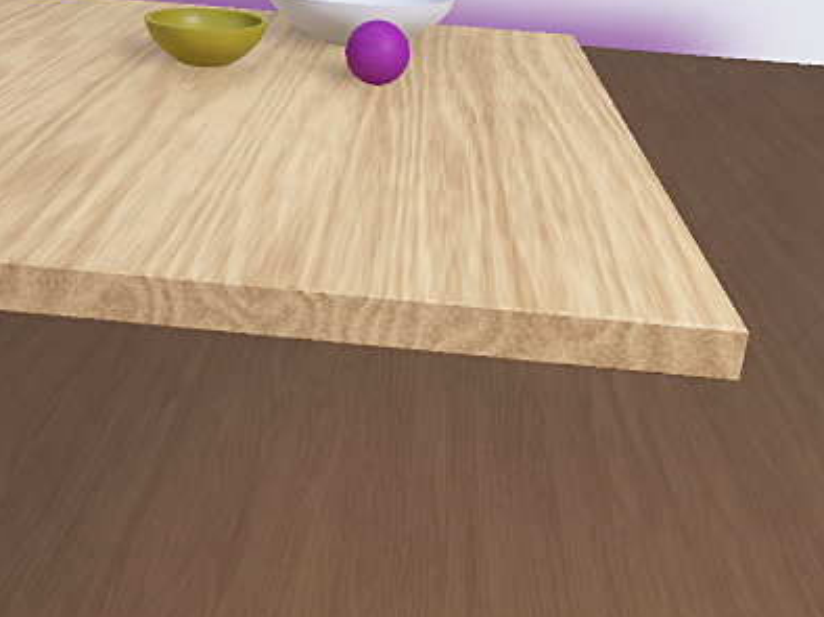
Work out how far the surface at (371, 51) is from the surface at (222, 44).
approx. 13.3 centimetres
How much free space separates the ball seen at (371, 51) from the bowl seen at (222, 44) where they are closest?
approx. 8.0 centimetres
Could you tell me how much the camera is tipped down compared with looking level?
approx. 25°
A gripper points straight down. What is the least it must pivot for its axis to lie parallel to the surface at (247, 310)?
approx. 0°
